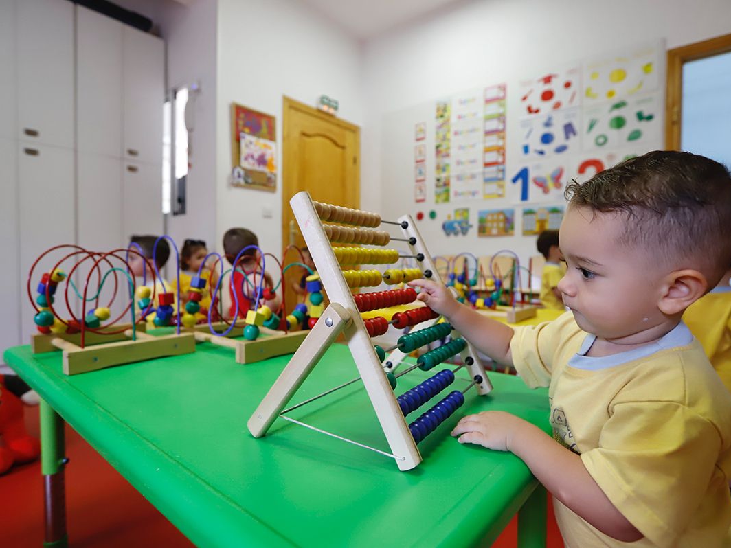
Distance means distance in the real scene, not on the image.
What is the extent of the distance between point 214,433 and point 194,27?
388cm

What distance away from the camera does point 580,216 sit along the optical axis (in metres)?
0.56

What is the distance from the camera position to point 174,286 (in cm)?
223

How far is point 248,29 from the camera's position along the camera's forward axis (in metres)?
3.48

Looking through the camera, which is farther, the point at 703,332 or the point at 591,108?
the point at 591,108

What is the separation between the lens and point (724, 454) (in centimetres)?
52

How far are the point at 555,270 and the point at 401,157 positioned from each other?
2.28 metres

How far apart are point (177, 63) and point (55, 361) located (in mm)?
3513

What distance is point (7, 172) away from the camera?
10.1ft

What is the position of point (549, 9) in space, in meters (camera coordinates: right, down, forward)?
(1.49, -2.14, 3.31)

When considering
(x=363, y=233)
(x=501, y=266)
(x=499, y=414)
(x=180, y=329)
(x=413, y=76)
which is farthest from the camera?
(x=413, y=76)

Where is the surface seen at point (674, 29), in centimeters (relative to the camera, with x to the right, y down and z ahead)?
(212, -167, 278)

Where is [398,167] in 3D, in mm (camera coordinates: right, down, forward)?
(343, -1109, 4308)

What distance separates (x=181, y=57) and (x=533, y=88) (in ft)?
9.97

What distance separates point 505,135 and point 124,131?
3.27 metres

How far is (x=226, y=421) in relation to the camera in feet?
2.18

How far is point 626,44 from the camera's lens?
2968 millimetres

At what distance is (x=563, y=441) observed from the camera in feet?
2.01

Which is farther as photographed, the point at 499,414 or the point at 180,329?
the point at 180,329

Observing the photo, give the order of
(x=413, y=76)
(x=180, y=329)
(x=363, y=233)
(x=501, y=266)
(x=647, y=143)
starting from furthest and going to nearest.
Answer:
1. (x=413, y=76)
2. (x=501, y=266)
3. (x=647, y=143)
4. (x=180, y=329)
5. (x=363, y=233)

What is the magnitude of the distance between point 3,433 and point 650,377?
7.39 ft

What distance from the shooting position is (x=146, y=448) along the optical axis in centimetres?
57

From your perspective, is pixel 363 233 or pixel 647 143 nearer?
pixel 363 233
